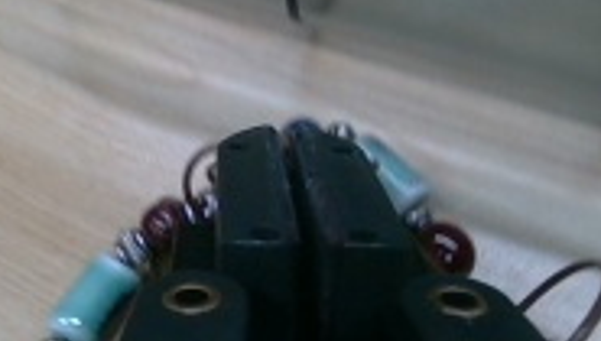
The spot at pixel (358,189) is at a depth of 8 centimeters.
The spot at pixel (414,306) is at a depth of 7 centimeters.
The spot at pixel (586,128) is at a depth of 13 centimeters.
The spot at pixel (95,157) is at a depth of 13 centimeters.
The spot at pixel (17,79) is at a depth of 14 centimeters.
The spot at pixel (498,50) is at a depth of 12 centimeters.
